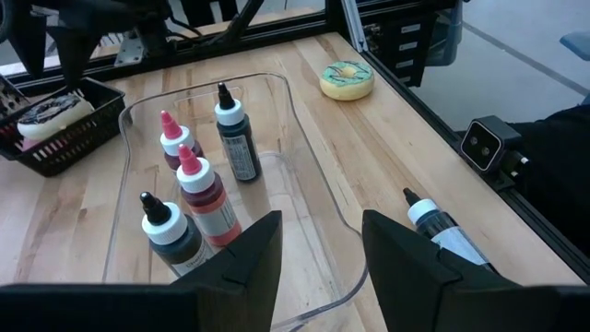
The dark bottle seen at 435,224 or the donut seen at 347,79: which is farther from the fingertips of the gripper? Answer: donut
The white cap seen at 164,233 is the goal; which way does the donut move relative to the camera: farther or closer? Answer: closer
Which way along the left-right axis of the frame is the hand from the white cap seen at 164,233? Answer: right
